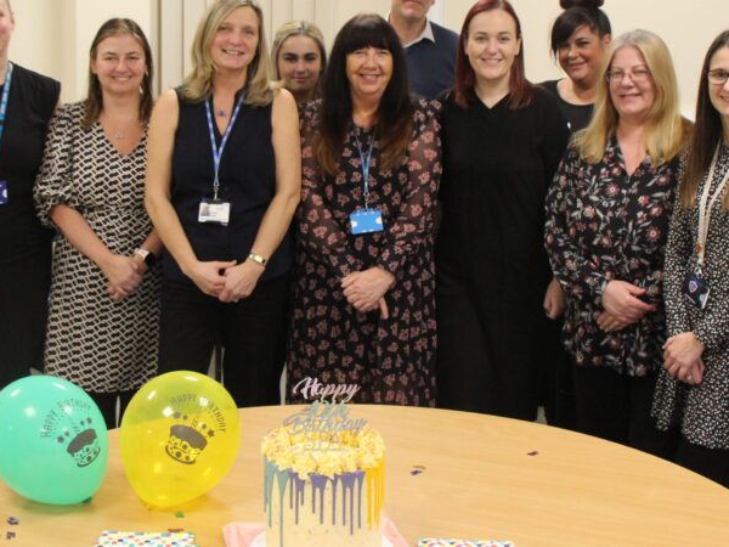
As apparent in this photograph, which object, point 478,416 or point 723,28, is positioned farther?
point 723,28

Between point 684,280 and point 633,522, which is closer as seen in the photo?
point 633,522

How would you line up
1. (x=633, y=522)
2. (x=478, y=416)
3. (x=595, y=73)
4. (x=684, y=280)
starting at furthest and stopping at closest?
(x=595, y=73)
(x=684, y=280)
(x=478, y=416)
(x=633, y=522)

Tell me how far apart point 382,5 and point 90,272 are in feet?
10.7

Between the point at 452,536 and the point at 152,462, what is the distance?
1.79ft

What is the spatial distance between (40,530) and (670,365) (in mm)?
1790

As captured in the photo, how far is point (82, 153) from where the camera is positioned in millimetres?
3321

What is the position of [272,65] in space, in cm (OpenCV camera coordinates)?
(-34, -77, 404)

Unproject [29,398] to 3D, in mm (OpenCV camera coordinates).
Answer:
(-618, 230, 2008)

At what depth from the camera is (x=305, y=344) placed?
3.41 m

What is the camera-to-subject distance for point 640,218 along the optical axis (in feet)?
10.2

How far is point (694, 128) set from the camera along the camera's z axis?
2997 millimetres

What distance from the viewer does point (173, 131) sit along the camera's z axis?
327 centimetres

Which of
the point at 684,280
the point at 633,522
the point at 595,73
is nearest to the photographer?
the point at 633,522

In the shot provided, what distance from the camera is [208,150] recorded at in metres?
3.26

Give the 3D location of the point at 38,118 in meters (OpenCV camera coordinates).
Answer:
(-1.00, -0.48, 3.35)

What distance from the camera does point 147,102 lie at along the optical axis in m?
3.42

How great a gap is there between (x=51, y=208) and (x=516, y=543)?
6.59 feet

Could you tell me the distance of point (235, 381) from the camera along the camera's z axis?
341cm

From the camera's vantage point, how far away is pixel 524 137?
10.9 ft

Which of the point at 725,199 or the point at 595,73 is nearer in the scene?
the point at 725,199

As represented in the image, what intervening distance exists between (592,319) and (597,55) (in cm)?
112

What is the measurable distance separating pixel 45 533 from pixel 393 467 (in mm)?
692
